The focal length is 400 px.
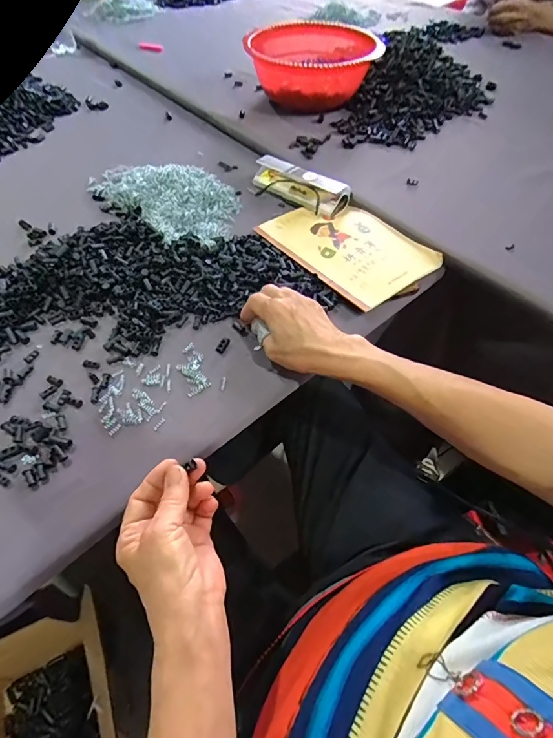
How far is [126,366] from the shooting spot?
421mm

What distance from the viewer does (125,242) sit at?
516mm

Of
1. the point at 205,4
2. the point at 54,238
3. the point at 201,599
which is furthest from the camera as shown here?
the point at 205,4

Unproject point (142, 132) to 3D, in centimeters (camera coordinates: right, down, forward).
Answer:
(-25.8, -45.5, 76.2)

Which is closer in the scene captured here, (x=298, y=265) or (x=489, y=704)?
(x=489, y=704)

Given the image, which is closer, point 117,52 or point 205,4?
point 117,52

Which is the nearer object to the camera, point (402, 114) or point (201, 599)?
point (201, 599)

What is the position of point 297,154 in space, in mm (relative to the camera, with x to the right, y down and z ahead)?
(35, -355, 653)

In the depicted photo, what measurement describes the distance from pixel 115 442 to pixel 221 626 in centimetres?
18.9

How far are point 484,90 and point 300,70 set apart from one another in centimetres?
41.2

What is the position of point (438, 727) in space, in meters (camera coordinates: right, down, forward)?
(0.086, 0.189, 0.209)

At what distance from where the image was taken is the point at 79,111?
0.800 meters

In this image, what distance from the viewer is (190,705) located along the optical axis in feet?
0.749

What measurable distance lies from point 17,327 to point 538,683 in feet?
1.756

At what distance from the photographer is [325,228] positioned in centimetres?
54.4

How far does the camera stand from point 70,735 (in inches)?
25.10

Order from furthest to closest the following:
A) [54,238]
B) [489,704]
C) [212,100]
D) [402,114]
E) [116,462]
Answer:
[212,100] → [402,114] → [54,238] → [116,462] → [489,704]

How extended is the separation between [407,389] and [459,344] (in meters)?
0.283

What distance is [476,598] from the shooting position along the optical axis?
284 millimetres

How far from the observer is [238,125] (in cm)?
72.6

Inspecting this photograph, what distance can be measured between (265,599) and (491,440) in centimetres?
27.2

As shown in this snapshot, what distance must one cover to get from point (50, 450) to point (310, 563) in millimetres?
300

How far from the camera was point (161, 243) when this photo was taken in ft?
1.722
